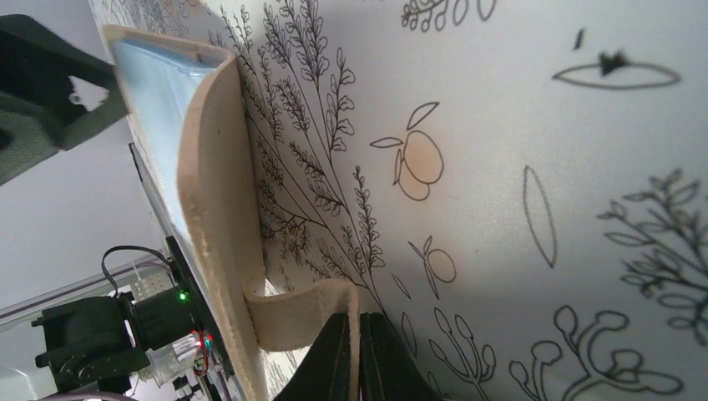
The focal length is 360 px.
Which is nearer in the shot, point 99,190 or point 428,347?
point 428,347

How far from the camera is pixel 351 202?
0.279 ft

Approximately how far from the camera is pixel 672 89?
0.033m

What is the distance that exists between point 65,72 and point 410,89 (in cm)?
18.7

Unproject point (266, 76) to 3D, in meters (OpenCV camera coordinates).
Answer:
(-0.025, -0.036, 0.100)

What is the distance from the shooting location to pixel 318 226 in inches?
4.11

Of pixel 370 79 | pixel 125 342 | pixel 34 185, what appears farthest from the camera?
pixel 34 185

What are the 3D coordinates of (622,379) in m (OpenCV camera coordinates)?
(0.034, 0.023, 0.045)

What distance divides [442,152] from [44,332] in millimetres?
459

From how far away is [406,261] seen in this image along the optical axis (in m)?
0.075

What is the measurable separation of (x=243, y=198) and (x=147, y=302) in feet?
1.259

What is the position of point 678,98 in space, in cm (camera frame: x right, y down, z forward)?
(3.0, -1.0, 3.3)

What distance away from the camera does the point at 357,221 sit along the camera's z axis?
3.39 inches

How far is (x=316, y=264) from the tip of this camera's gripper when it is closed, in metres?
0.029

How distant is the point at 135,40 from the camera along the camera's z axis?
0.442 feet

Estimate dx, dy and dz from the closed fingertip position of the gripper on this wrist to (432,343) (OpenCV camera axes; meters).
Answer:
(0.015, -0.004, -0.018)

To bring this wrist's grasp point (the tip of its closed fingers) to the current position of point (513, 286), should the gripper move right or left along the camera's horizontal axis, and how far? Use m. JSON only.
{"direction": "right", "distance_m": 0.022}

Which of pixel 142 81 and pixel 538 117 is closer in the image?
pixel 538 117

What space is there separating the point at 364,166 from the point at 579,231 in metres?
0.043

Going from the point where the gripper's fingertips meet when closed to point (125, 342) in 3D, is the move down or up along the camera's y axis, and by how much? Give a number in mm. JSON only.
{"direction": "down", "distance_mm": 115}

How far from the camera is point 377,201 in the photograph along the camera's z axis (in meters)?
0.077

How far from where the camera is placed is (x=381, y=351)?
0.228 feet

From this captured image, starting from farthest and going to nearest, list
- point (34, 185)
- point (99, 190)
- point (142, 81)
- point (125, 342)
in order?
point (99, 190) → point (34, 185) → point (125, 342) → point (142, 81)

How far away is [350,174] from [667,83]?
58 millimetres

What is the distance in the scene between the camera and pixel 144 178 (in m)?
0.588

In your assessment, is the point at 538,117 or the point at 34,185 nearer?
the point at 538,117

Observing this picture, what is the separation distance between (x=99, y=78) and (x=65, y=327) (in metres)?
0.323
